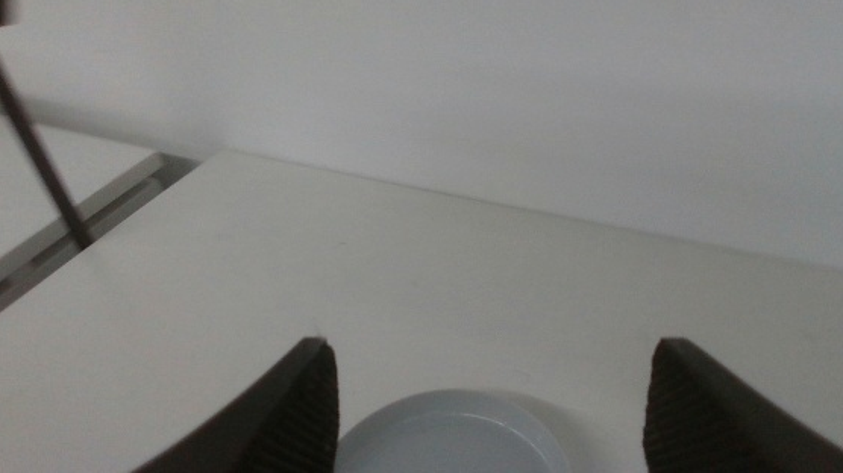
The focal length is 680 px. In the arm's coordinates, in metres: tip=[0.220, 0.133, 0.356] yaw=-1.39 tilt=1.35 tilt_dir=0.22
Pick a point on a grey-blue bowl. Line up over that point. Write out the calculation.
Grey-blue bowl: pixel (451, 435)
Going straight down, the gripper lands: below the image
Gap right in the image ≈ -0.066 m
Gap up in the image ≈ 0.256 m
Image right, in the arm's axes = (cos(yaw), sin(yaw)) = (cos(-1.39), sin(-1.39)) = (0.180, -0.984)
Image up, in the arm's axes = (-sin(yaw), cos(yaw)) = (0.984, 0.180)
Move = gap right * image right + gap up * image up = -0.066 * (0.180, -0.984) + 0.256 * (0.984, 0.180) = (0.240, 0.111) m
Target = tip + move = (0.220, 0.133) + (0.240, 0.111) = (0.460, 0.244) m
Distance to move = sqrt(0.240^2 + 0.111^2) = 0.264 m
Already lined up (within 0.02 m)? 0.264 >= 0.02, so no
